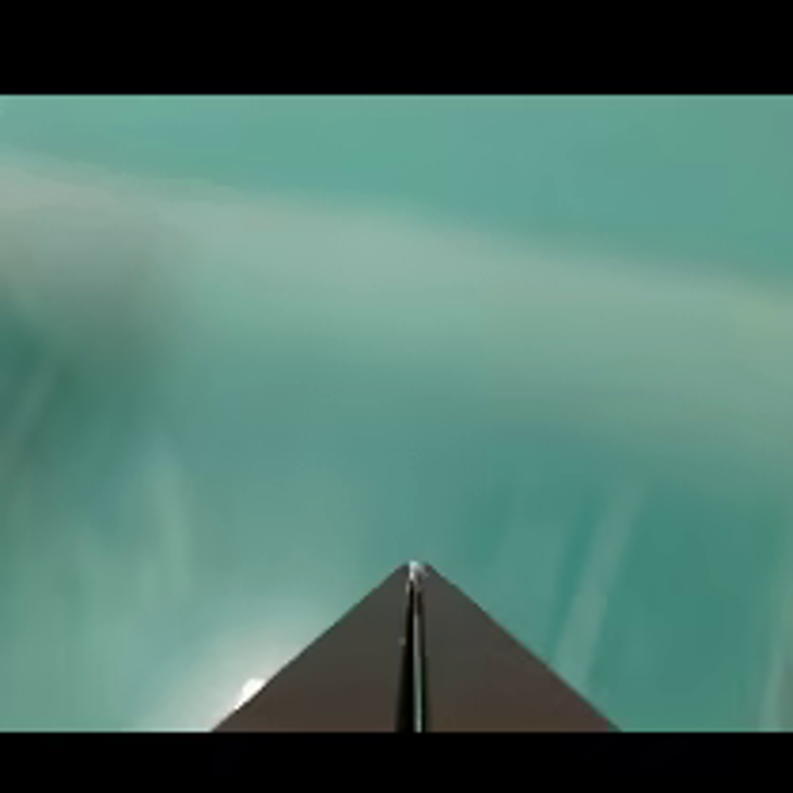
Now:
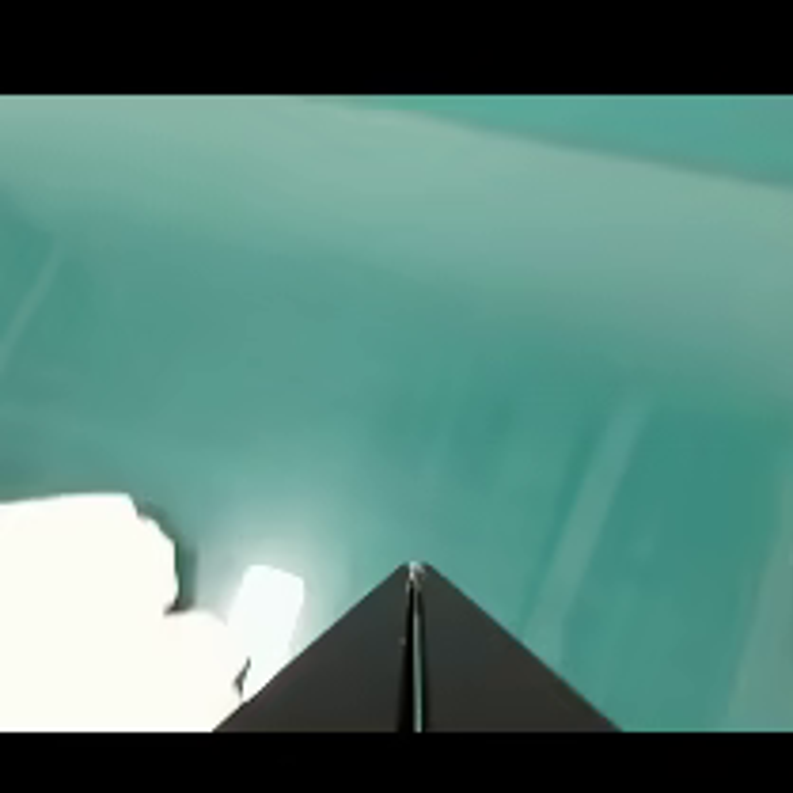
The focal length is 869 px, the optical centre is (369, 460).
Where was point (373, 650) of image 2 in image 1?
on the gripper
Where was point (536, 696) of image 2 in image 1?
on the gripper
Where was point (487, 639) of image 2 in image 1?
on the gripper
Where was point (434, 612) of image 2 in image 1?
on the gripper
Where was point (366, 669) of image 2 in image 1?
on the gripper
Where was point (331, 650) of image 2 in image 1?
on the gripper
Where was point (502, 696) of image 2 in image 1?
on the gripper
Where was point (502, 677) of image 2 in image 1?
on the gripper
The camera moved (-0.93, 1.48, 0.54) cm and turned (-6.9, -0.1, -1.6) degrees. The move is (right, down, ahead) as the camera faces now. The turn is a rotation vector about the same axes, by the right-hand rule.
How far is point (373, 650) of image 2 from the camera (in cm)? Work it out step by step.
In image 1: it moves with the camera, so can't triangulate
Depth by eye: about 12.6 cm
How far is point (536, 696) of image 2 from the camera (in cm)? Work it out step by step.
In image 1: it moves with the camera, so can't triangulate
Depth by eye: about 11.1 cm
